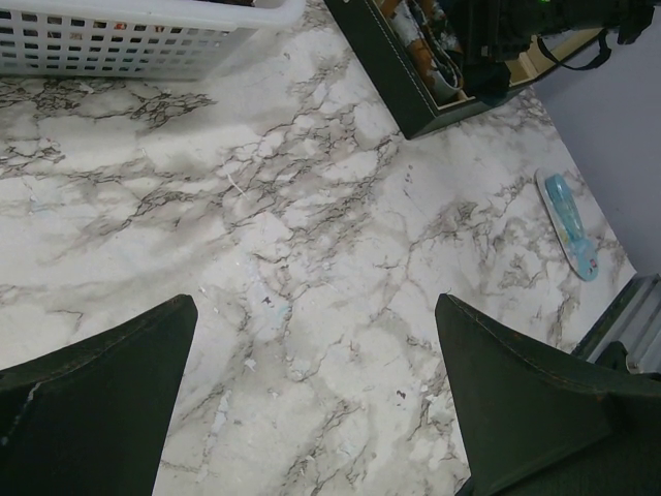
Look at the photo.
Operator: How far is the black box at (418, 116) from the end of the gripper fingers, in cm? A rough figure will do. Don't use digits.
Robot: thirty-three centimetres
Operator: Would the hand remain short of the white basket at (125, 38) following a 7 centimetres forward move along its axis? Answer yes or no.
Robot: yes
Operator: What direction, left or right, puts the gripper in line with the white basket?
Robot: left
